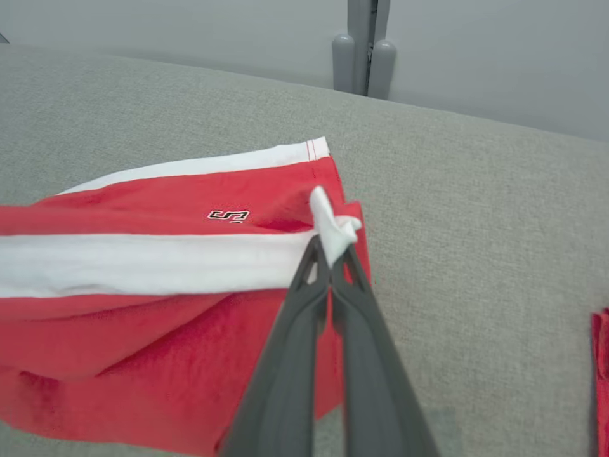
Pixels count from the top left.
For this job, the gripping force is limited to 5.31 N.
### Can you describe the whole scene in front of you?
My gripper is pinching a piece of red and white fabric that lies on a speckled grey surface. A pale grey wall or panel runs along the back, with grey upright parts against it. Another bit of red material shows at the right edge.

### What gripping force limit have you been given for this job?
My gripping force limit is 5.31 N.

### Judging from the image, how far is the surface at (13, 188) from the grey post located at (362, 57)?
50.1 centimeters

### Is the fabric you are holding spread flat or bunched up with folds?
Bunched up with folds

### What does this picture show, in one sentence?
It shows a gripper holding a red and white cloth item on a grey surface.

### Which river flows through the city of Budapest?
The Danube

